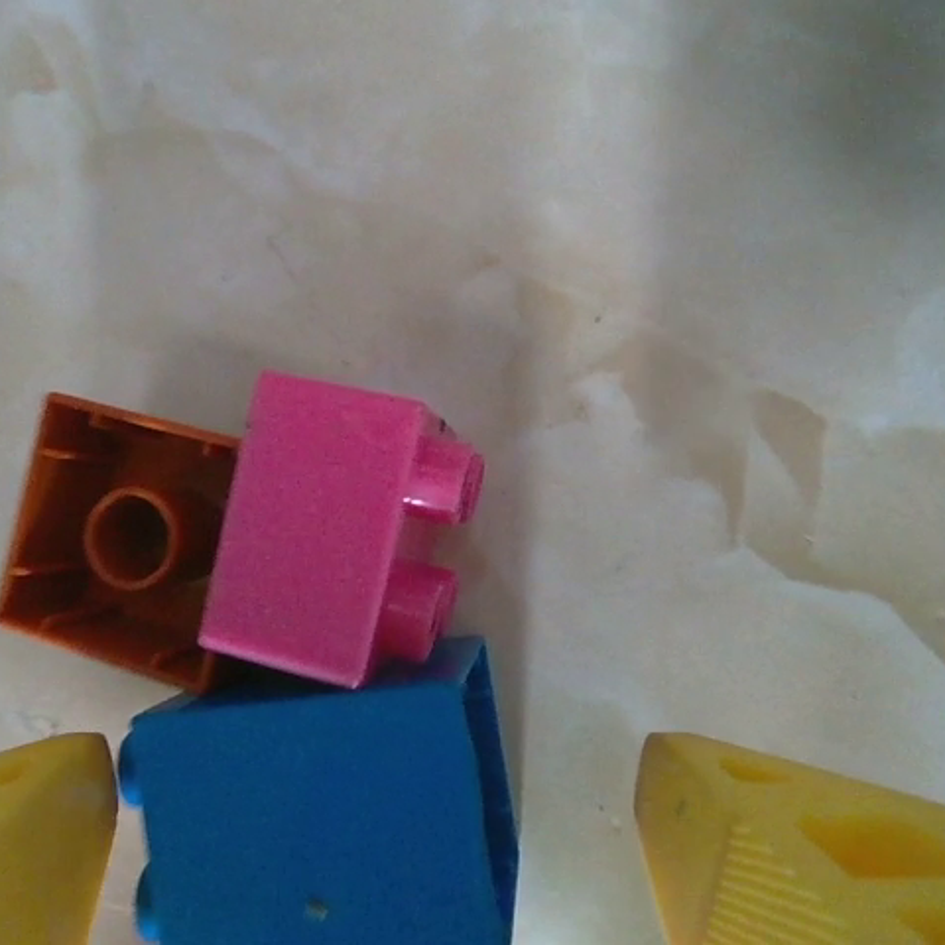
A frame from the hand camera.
Q1. To push the blue brick near x=321, y=818 closer to the orange brick near x=119, y=530, which way in the camera image should the gripper shove it, left or right?
A1. left

Q2. Nudging the blue brick near x=321, y=818 so it sits further from the image's vertical centre line means moving it which way, right or left?
A2. left

Q3. The arm nudges the orange brick near x=119, y=530 directly toward the pink brick near x=333, y=530. In which image direction does the orange brick near x=119, y=530 move, left or right?
A3. right

